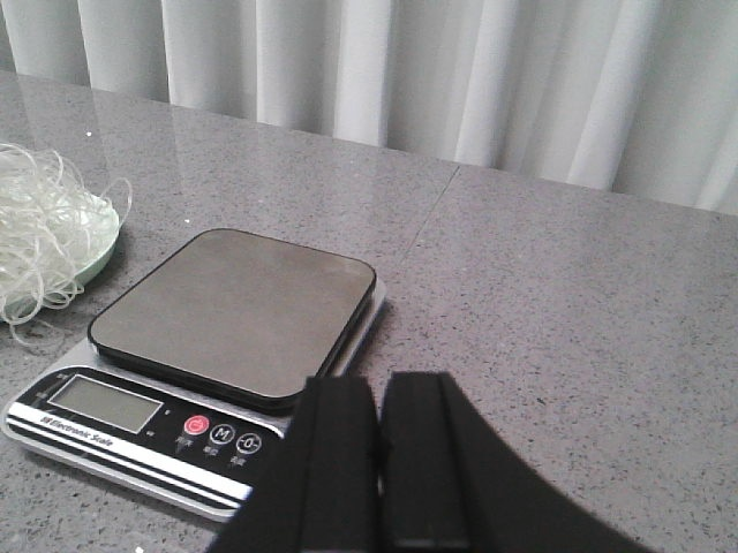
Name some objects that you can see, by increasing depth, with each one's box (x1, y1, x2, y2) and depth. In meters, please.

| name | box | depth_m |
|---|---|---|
| digital kitchen scale | [1, 229, 385, 521] | 0.303 |
| white shredded noodle | [0, 144, 131, 335] | 0.401 |
| pale green bowl | [9, 206, 120, 310] | 0.403 |
| white curtain | [0, 0, 738, 213] | 0.589 |

